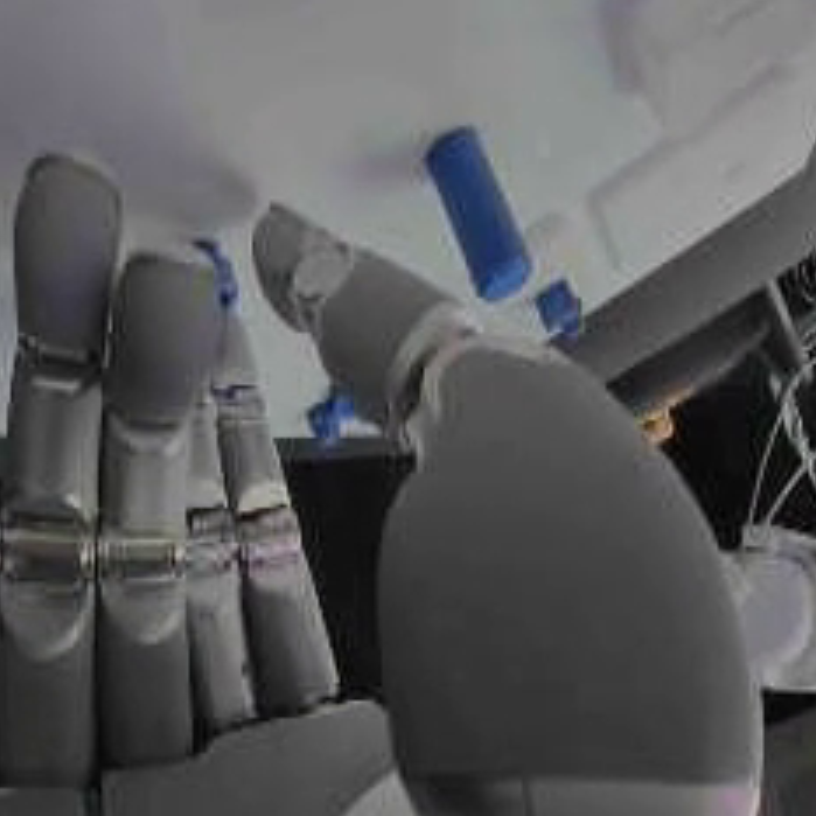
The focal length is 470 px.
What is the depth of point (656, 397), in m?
1.202
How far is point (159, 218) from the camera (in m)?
0.113
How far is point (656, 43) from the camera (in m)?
0.112
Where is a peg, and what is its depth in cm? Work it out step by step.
Pixel: (478, 211)
Edges: (445, 131), (512, 297)
Apparent span = √((512 − 445)² + (297 − 131)²) = 179 px
Real span ≈ 4.2 cm
Distance = focal length × real span / apparent span = 470 × 4.2 / 179 = 11.0 cm
